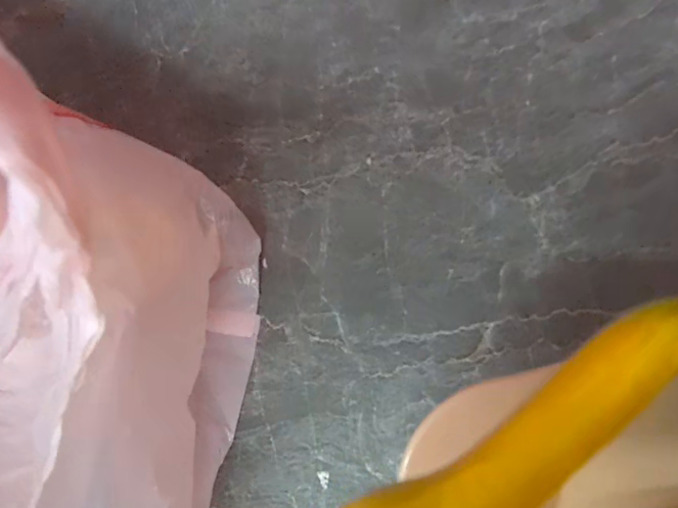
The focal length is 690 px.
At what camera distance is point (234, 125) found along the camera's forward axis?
28.6 cm

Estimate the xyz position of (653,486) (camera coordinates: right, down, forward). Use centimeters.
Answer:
(8.6, 6.0, 18.6)

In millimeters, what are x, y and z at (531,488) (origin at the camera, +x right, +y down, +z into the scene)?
(23, 27, 82)

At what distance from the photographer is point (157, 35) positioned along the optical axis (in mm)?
308

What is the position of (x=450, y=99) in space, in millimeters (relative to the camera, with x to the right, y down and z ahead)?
(41, -52, 259)

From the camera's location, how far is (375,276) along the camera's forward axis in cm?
25.4

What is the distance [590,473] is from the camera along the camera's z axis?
18.7 centimetres

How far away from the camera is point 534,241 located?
0.783ft

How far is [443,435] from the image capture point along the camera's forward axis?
0.551 ft

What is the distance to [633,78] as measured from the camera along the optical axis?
0.240 meters

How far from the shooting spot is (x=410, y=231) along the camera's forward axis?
0.253 metres

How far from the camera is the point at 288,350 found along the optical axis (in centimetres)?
25.9

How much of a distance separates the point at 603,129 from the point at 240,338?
0.147 m
